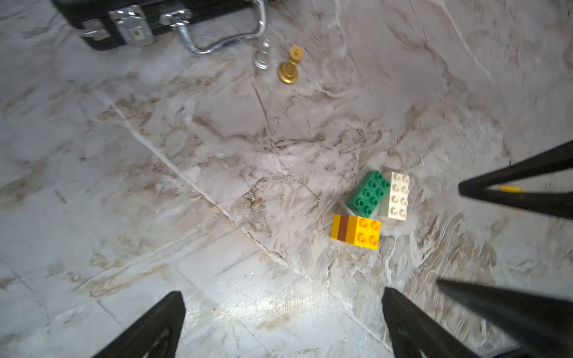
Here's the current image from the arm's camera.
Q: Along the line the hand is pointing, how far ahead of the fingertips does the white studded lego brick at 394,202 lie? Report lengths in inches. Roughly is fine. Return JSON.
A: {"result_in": 7}
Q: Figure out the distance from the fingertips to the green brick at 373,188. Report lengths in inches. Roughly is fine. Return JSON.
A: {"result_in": 9}
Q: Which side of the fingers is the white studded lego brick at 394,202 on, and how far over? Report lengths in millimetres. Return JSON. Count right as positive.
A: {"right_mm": 163}
